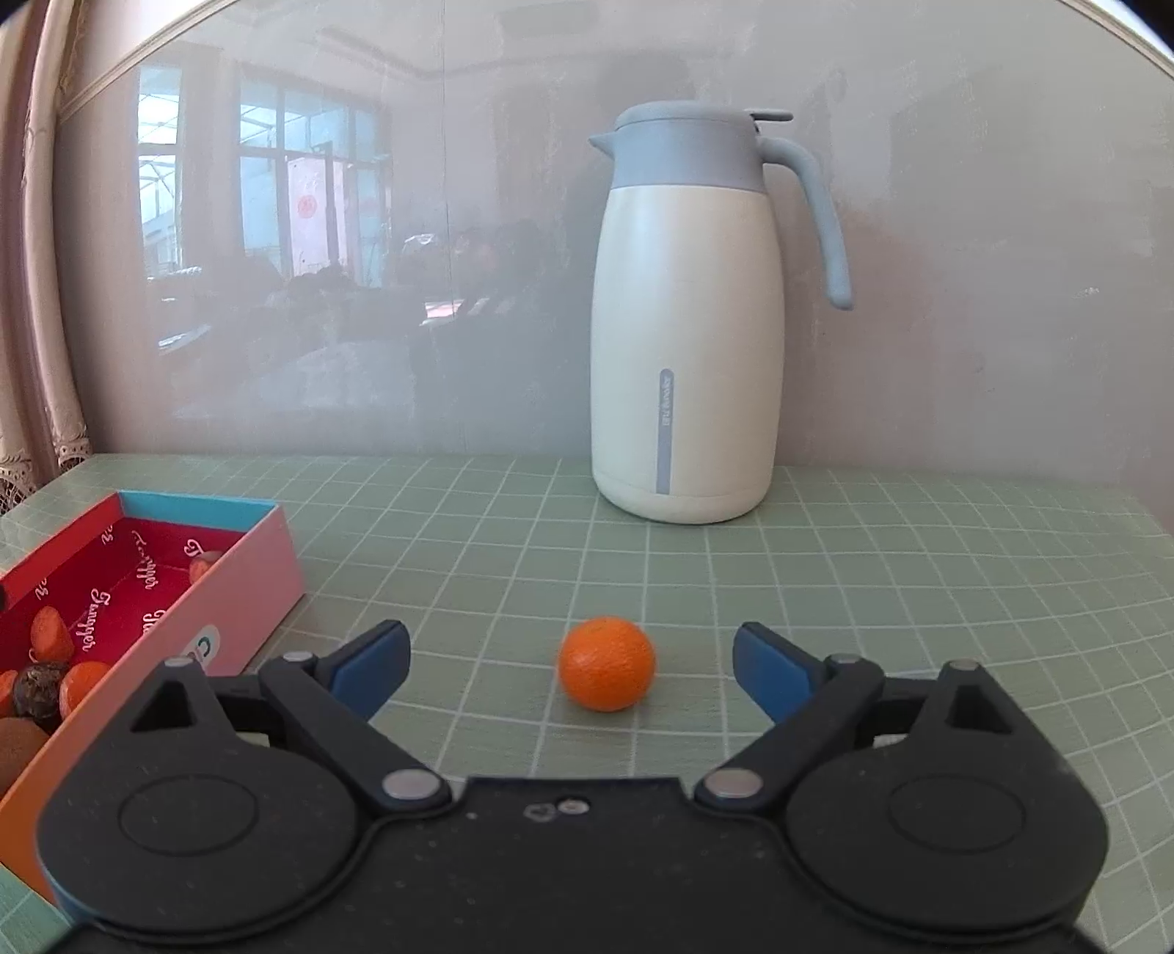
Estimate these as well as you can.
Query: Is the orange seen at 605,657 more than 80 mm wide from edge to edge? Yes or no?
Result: no
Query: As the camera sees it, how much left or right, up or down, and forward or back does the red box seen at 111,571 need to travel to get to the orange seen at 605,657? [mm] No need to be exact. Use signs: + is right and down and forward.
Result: (333, 11, -71)
